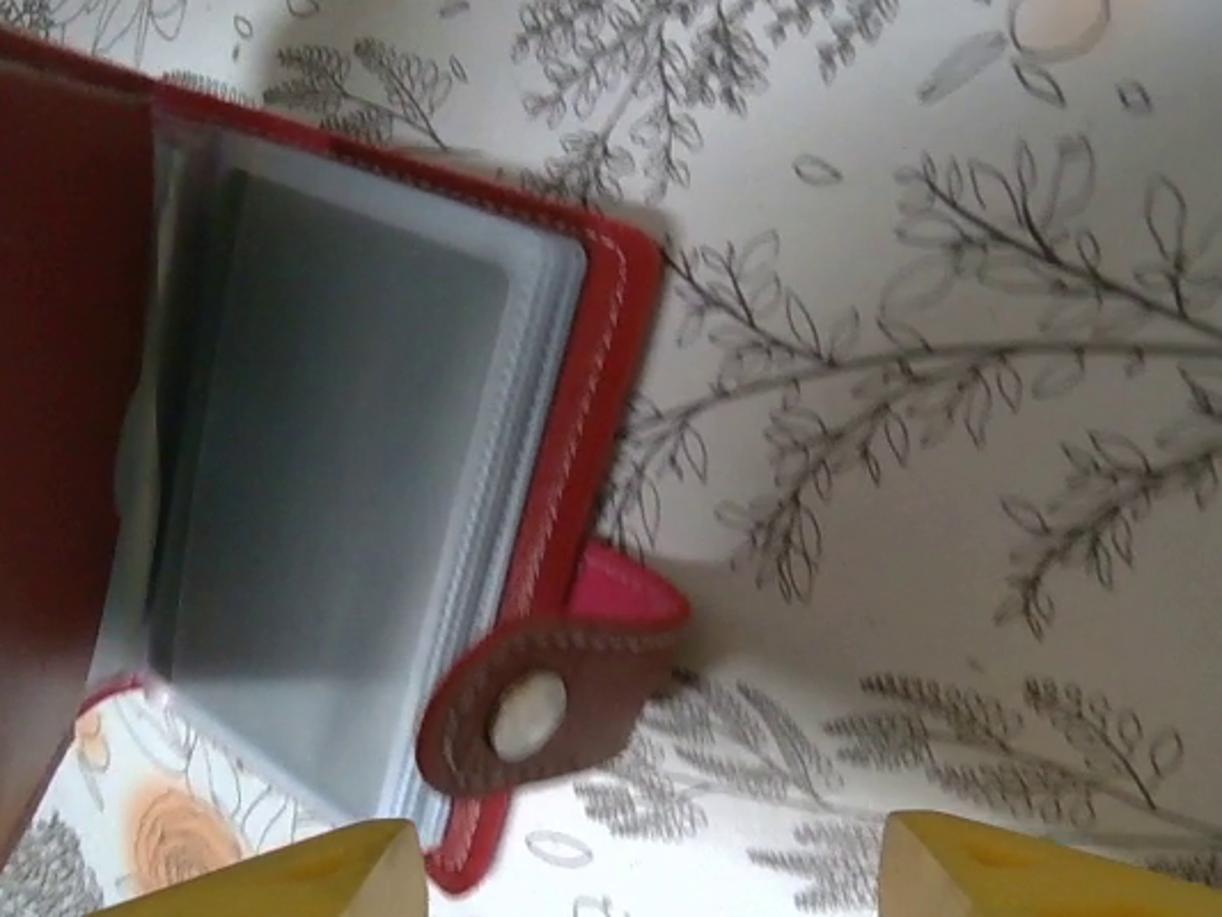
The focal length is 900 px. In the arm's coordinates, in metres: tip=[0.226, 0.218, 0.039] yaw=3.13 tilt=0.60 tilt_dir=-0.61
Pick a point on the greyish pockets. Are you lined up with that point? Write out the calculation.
Greyish pockets: pixel (338, 471)
Going straight down, the gripper lands at: (753, 765)
Gap right in the image ≈ -0.056 m
Gap up in the image ≈ 0.038 m
Image right, in the arm's axes = (cos(yaw), sin(yaw)) = (cos(3.13), sin(3.13)) = (-1.000, 0.012)
Image up, in the arm's axes = (-sin(yaw), cos(yaw)) = (-0.012, -1.000)
Move = gap right * image right + gap up * image up = -0.056 * (-1.000, 0.012) + 0.038 * (-0.012, -1.000) = (0.056, -0.039) m
Goal = tip + move = (0.226, 0.218) + (0.056, -0.039) = (0.282, 0.179) m
Distance to move = sqrt(0.056^2 + (-0.039)^2) = 0.068 m
Lined up (within 0.02 m)? 0.068 >= 0.02, so no
